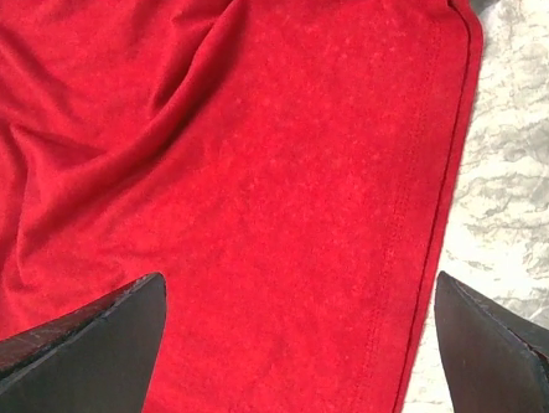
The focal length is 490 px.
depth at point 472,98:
0.269 m.
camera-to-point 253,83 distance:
0.315 m.
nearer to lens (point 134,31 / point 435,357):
Point 435,357.
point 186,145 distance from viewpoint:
0.332 m.
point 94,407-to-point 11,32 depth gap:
0.281 m.
